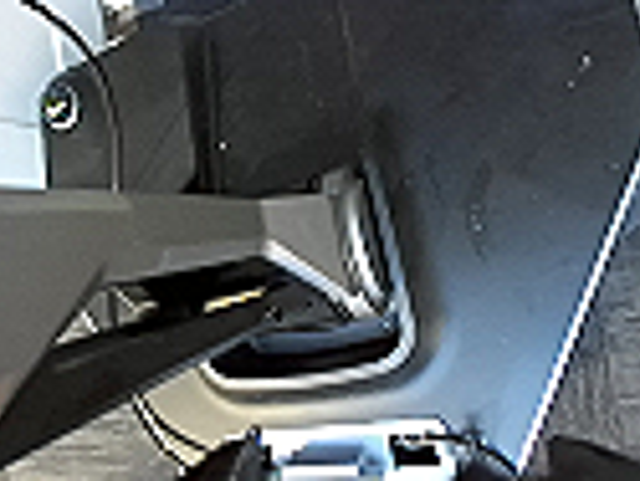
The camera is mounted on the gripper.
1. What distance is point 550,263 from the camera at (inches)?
14.2 in
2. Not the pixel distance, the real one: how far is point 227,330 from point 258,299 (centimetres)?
4.0 cm
